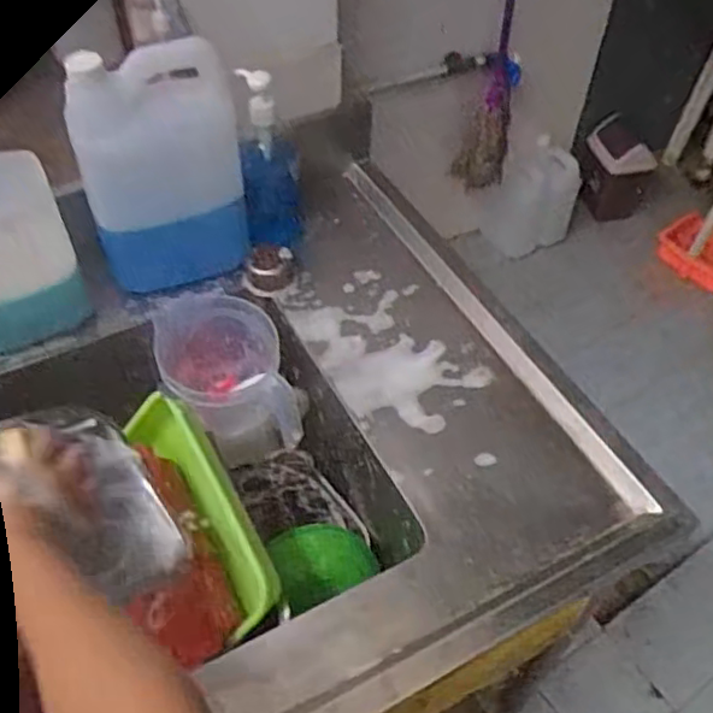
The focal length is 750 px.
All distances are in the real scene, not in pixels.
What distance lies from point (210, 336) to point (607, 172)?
1812 mm

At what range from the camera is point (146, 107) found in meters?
0.815

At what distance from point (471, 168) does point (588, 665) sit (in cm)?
135.5

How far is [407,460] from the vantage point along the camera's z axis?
86.5 centimetres

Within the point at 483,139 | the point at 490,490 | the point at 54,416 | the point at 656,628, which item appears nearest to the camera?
the point at 54,416

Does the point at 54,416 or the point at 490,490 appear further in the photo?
the point at 490,490

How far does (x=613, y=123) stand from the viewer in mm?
2423

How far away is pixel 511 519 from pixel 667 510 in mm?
168

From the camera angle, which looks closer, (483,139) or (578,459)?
(578,459)

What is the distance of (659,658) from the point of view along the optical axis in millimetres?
1574

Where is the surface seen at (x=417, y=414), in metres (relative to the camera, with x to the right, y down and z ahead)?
(0.074, 0.071, 0.914)

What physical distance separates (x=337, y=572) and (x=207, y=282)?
0.433 metres

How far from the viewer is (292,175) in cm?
107.6

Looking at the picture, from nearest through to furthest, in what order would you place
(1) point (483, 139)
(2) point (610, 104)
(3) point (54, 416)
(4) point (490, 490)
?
(3) point (54, 416), (4) point (490, 490), (1) point (483, 139), (2) point (610, 104)

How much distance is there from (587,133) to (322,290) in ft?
5.738

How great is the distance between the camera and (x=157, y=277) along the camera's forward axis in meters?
1.010

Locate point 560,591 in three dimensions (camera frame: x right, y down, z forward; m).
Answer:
(0.206, 0.238, 0.755)

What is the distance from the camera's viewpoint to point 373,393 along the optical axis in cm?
94.9

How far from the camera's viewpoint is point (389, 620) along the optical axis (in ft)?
2.420

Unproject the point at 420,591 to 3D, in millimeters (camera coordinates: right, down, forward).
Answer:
(66, 243, 770)

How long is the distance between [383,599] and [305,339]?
1.200 feet

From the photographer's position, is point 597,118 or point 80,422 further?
point 597,118

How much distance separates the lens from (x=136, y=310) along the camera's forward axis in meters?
1.011
